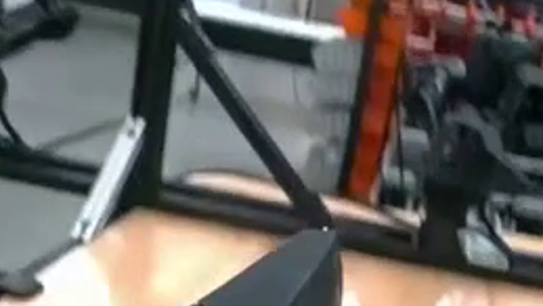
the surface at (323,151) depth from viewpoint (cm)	298
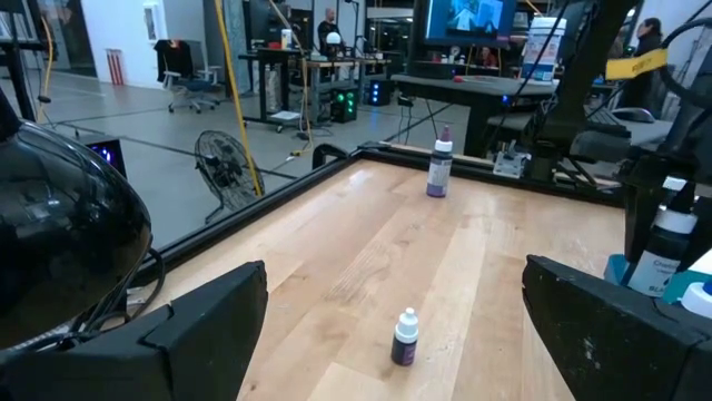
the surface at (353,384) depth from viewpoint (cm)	26
